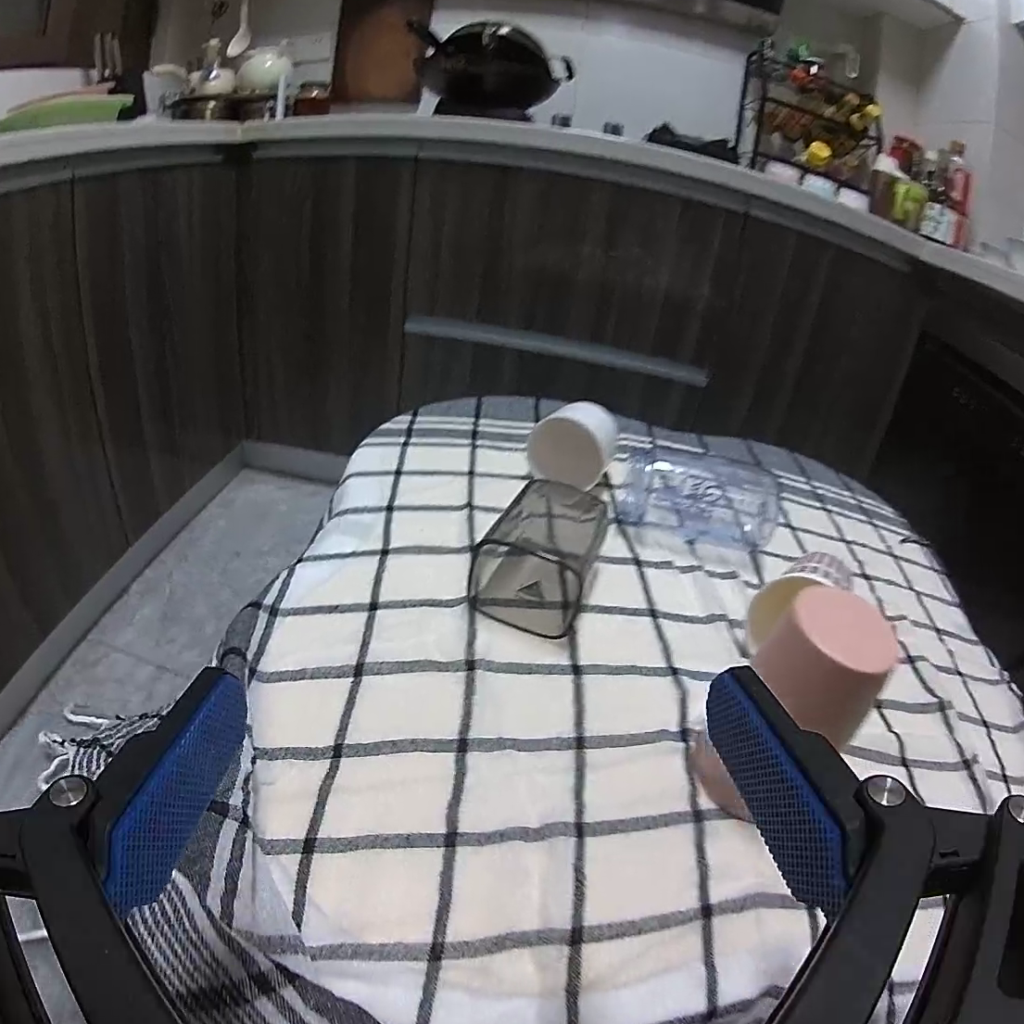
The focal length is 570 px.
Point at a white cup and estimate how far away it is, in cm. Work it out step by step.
Position in the image: (573, 445)
Opposite edges: (531, 430), (614, 453)
Size in pixels = sqrt((614 - 531)^2 + (453 - 430)^2) = 86 px
Real size ≈ 7.0 cm
Distance from the camera = focal length * real size / size in pixels = 570 * 7.0 / 86 = 46.4 cm
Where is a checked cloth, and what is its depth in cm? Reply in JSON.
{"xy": [464, 858], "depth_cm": 21.0}
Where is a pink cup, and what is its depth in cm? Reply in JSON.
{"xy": [830, 653], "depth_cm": 19.0}
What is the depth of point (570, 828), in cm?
22.7
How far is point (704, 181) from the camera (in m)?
0.803
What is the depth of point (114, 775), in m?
0.068
